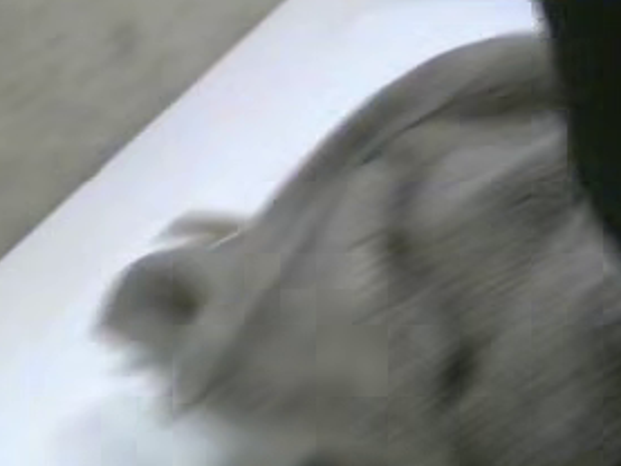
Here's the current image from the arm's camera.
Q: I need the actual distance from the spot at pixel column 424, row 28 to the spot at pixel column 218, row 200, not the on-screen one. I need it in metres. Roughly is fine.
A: Straight line: 0.17 metres.
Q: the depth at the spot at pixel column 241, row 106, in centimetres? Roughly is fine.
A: The spot at pixel column 241, row 106 sits about 63 centimetres away.
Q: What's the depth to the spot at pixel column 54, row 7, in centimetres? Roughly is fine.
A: Roughly 68 centimetres.
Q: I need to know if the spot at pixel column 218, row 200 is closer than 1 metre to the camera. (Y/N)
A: Y
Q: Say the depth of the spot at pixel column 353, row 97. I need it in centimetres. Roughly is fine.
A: I'd estimate 53 centimetres.
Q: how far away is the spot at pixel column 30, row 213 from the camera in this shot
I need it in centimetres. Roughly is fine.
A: Roughly 68 centimetres from the viewpoint.
